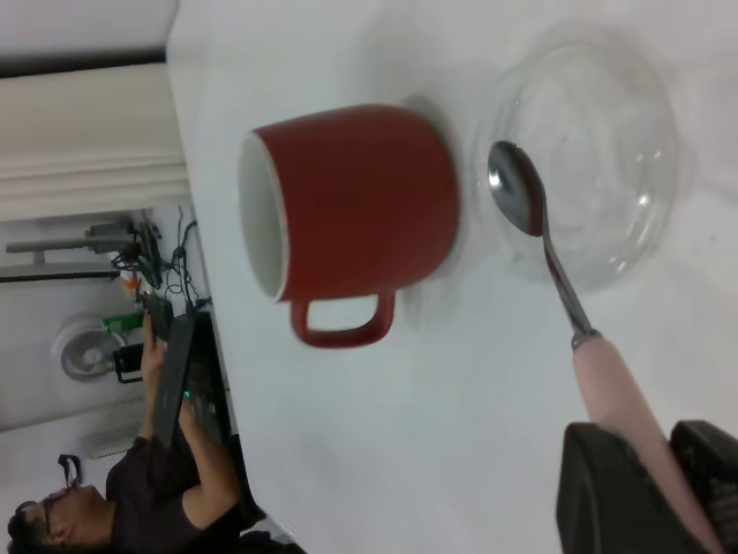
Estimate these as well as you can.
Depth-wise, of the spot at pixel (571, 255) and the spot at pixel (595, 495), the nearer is the spot at pixel (595, 495).
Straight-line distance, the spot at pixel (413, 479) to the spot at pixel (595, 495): 34.2 cm.
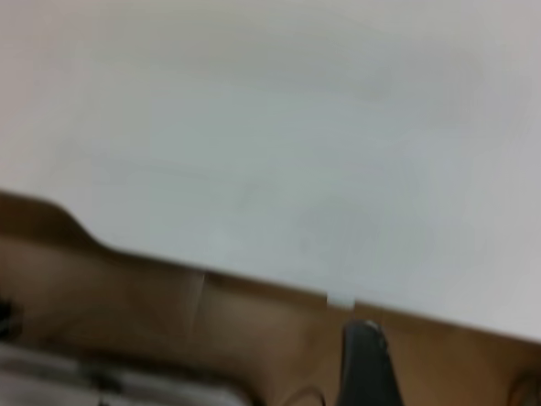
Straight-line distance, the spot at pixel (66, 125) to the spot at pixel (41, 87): 3.5 cm.
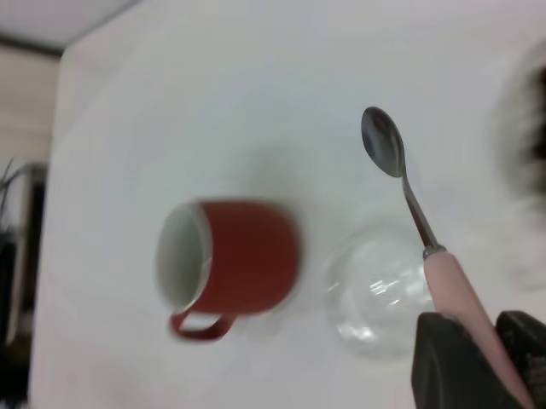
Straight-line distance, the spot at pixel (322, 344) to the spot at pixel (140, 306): 29.0 cm.
